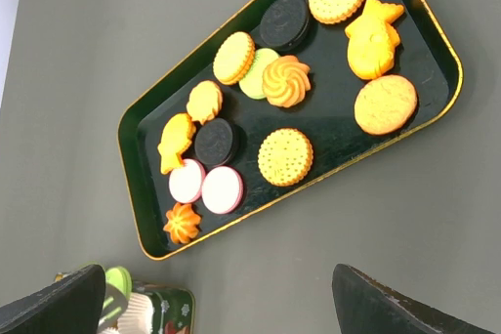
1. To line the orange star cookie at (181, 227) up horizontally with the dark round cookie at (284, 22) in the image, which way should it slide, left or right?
Right
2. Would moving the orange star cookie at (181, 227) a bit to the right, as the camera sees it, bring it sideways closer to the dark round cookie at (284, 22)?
Yes
